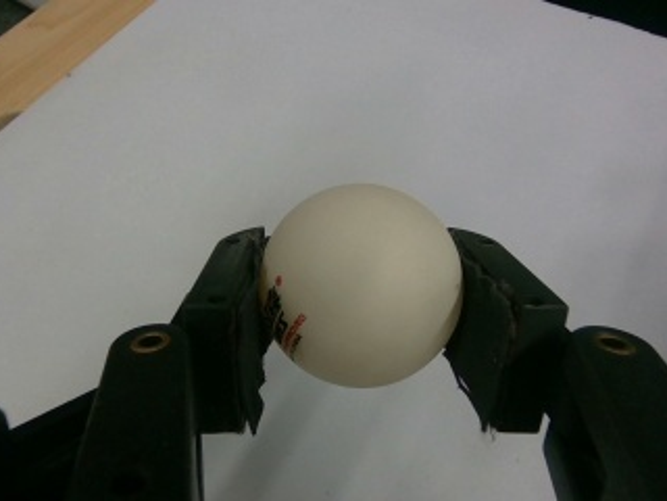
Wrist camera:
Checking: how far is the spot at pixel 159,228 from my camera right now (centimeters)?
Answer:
roughly 21.4 cm
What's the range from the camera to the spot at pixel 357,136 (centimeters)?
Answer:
roughly 24.0 cm
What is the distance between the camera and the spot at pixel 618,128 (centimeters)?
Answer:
roughly 24.3 cm
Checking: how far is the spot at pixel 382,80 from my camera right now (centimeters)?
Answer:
roughly 25.9 cm
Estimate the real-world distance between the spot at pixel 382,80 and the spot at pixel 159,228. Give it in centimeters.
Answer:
roughly 14.8 cm
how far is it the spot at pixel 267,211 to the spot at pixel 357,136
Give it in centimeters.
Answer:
roughly 6.4 cm
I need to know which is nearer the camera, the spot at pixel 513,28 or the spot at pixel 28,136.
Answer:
the spot at pixel 28,136
